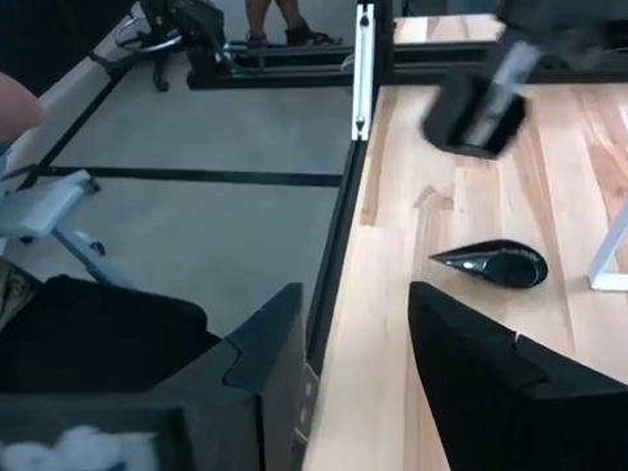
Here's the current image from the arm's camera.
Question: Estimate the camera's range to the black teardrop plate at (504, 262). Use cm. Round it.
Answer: About 35cm

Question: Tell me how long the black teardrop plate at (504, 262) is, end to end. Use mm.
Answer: About 77mm

